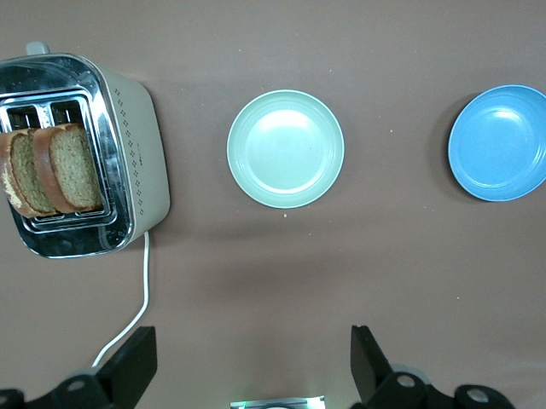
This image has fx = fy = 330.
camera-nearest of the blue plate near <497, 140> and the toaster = the toaster
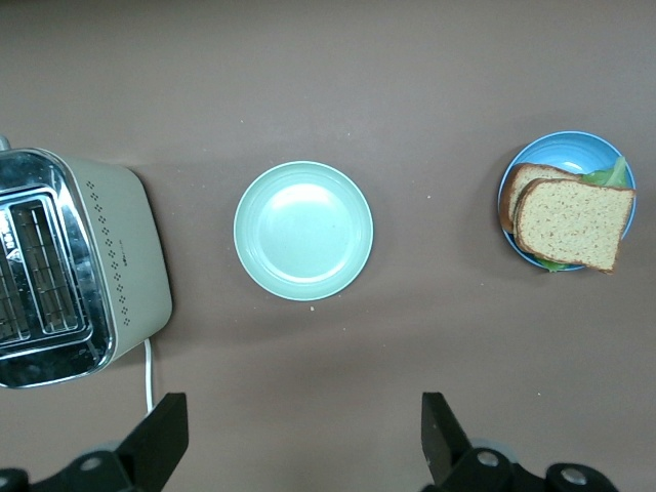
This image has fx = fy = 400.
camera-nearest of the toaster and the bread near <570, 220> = the toaster
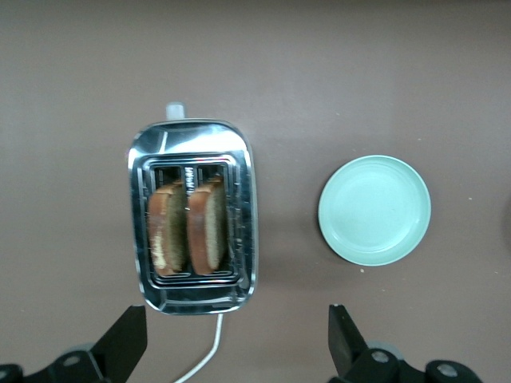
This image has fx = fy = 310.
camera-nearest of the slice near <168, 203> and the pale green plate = the slice
